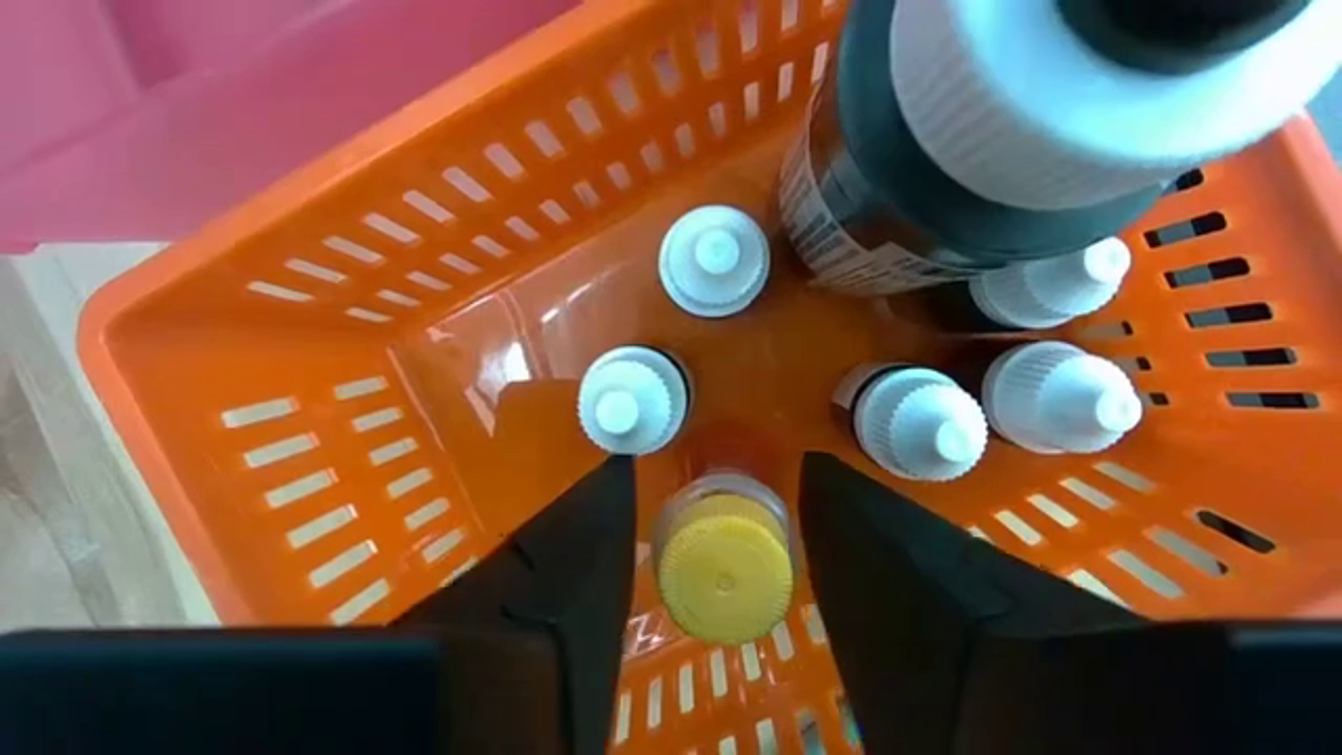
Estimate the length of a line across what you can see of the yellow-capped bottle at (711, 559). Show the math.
True size ≈ 1.6 cm
Edge pixels: (653, 559), (791, 559)
Size in pixels = 791 - 653 = 138 px
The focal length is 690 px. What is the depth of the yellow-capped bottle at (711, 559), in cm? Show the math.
Distance = focal length × true size / size in pixels = 690 × 1.6 / 138 = 8.0 cm
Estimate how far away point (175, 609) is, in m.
0.156
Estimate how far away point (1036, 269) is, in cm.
10.1
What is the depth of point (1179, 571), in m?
0.099
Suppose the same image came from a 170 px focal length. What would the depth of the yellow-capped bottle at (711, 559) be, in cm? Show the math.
Distance = focal length × true size / size in pixels = 170 × 1.6 / 138 = 2.0 cm
